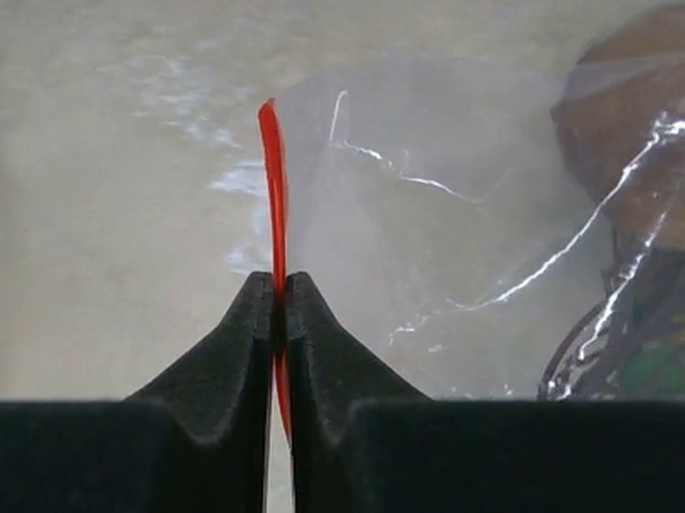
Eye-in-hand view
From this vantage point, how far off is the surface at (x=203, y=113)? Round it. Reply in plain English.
Looking through the camera, the surface at (x=203, y=113) is about 31 cm away.
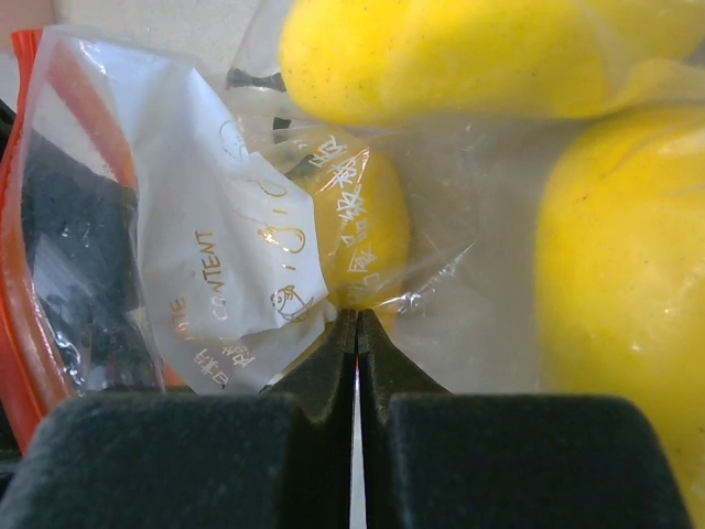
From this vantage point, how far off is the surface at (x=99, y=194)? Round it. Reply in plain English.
Looking through the camera, the surface at (x=99, y=194) is about 16 cm away.
